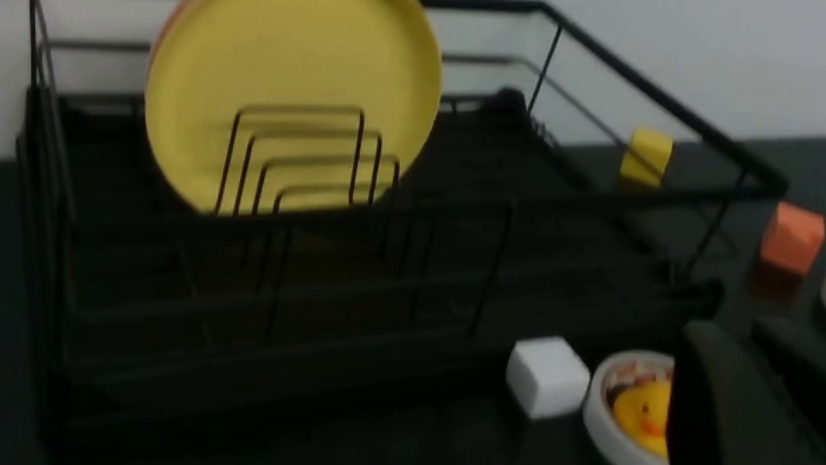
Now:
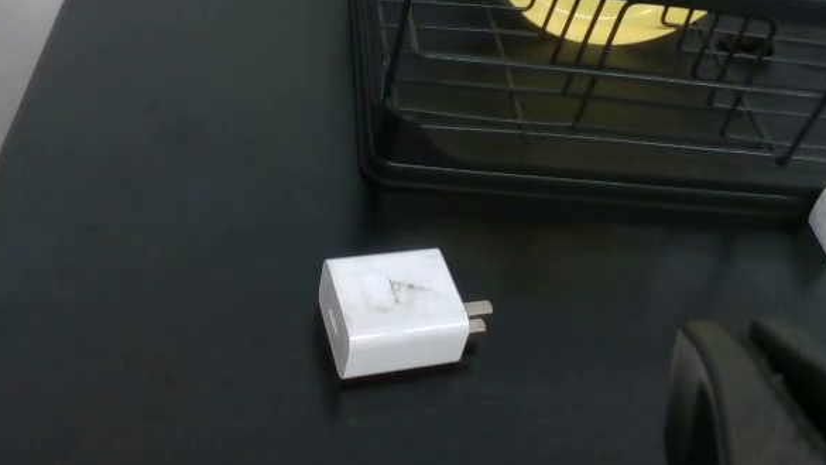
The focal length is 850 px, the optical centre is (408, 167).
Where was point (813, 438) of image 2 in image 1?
on the gripper
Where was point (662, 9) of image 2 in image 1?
[350, 188]
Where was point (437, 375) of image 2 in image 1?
out of view
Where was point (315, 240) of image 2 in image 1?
out of view
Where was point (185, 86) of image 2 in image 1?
out of view
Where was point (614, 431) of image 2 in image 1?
out of view
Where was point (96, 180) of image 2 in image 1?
out of view
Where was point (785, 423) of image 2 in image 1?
on the gripper
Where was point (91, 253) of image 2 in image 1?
out of view
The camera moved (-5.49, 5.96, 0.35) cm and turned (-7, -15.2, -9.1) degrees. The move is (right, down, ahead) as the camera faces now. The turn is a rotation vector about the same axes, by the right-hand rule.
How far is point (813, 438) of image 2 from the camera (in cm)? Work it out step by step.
Match in image 1: it moves with the camera, so can't triangulate
Depth ≈ 8.1 cm
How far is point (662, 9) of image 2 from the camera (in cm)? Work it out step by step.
Match in image 1: (350, 188)
Lens distortion: small
With the camera's turn undone = (350, 188) rotated by (7, 15.2, 9.1) degrees = (583, 92)
Parallax in y = 92 − 9 = 83 px
Pixels from centre = 92 − 167 = -75 px
Depth = (focal length × move down − pixels from centre × move ahead) / parallax = (850 × 5.96 − (-75) × 0.35) / 83 = (5066 − (-26.25)) / 83 = 5092.25 / 83 = 61.4 cm
